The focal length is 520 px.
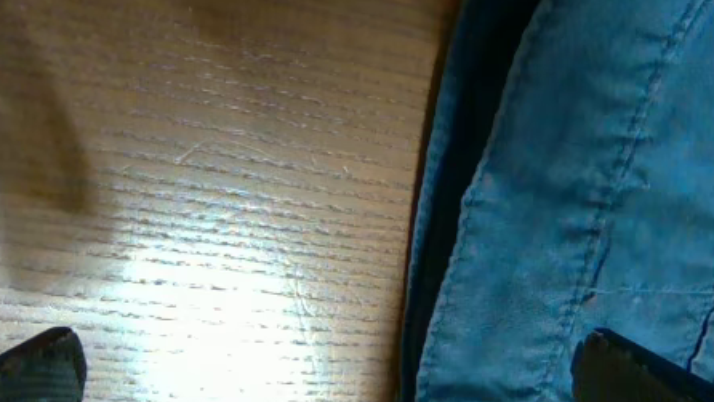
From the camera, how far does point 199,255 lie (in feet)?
0.408

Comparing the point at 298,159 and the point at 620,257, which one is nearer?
the point at 298,159

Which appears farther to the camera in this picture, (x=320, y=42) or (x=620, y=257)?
(x=620, y=257)

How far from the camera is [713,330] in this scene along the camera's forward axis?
171mm

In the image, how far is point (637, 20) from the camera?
12.6 cm

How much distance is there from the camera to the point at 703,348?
0.565ft

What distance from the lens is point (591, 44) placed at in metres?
0.126

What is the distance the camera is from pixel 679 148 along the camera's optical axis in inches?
5.64

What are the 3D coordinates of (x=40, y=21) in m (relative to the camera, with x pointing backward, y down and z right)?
(-0.097, -0.035, -0.062)

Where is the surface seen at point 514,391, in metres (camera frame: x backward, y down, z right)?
(-0.149, 0.053, 0.044)

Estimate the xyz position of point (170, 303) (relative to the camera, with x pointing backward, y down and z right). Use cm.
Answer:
(-12.6, 2.5, -4.6)

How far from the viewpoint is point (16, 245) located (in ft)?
0.361

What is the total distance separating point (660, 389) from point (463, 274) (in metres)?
0.063

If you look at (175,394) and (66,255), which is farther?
(175,394)

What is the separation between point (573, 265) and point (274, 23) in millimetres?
99

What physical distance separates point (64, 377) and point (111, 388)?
0.149ft

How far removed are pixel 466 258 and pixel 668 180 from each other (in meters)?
0.061

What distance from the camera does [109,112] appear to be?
107 mm

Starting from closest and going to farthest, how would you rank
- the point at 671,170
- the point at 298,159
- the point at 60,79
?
the point at 60,79 < the point at 298,159 < the point at 671,170

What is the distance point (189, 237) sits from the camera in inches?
4.81

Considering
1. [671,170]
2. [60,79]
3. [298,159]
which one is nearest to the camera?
[60,79]

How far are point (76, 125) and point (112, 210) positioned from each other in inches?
0.80

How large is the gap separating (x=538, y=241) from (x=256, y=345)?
79mm
